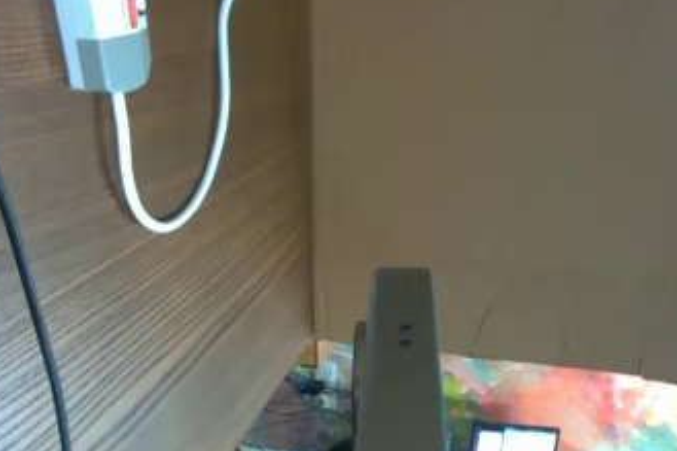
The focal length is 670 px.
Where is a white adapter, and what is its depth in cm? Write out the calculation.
Pixel: (99, 9)
Endpoints: (58, 23), (144, 12)
Apparent size = √((144 − 58)² + (23 − 12)²) = 87 px
Actual size ≈ 5.0 cm
Depth = focal length × actual size ÷ apparent size = 670 × 5.0 ÷ 87 = 38.5 cm
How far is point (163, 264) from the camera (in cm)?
52.0
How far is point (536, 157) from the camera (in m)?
0.760
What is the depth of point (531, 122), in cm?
74.3
